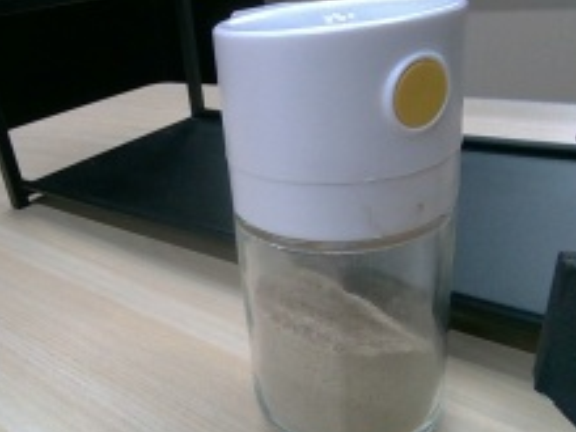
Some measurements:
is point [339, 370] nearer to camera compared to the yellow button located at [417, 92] no
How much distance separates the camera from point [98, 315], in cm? It's 27 cm away.
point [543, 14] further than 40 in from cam yes
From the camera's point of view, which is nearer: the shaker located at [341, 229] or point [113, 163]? The shaker located at [341, 229], I think.
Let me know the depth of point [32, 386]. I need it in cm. 22 cm.
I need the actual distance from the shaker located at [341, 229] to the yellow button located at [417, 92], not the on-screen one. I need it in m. Around 0.04 m.
